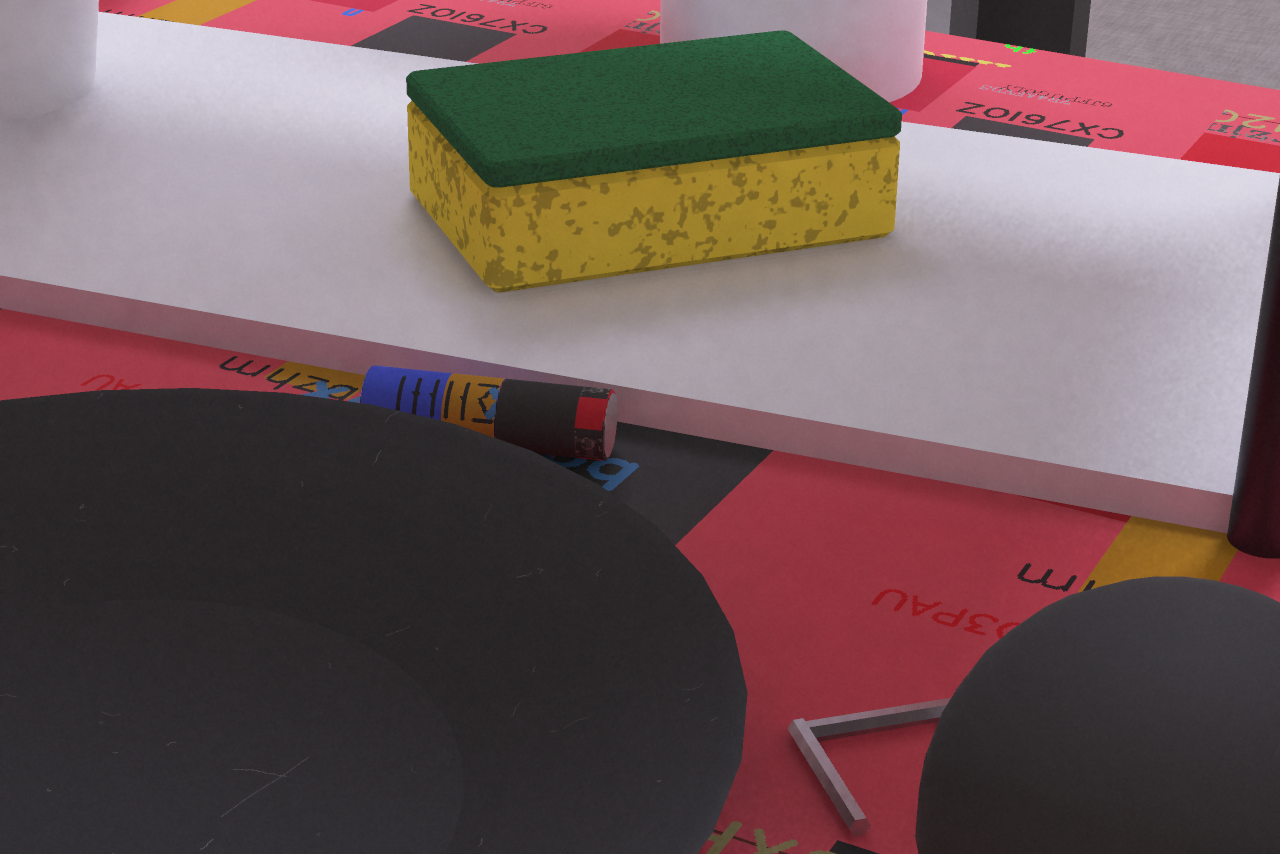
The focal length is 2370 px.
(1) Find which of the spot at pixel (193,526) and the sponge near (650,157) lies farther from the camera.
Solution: sponge near (650,157)
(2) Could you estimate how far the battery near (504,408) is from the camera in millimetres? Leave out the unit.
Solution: 468
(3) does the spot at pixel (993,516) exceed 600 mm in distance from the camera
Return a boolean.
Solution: false
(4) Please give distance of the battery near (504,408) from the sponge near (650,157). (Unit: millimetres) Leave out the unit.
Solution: 83
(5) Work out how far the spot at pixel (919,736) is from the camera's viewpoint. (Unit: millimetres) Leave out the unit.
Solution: 390
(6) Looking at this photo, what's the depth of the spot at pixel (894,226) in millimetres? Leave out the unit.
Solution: 555
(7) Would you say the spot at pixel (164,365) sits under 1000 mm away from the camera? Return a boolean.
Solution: true
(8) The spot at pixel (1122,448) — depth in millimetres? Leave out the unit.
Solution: 464
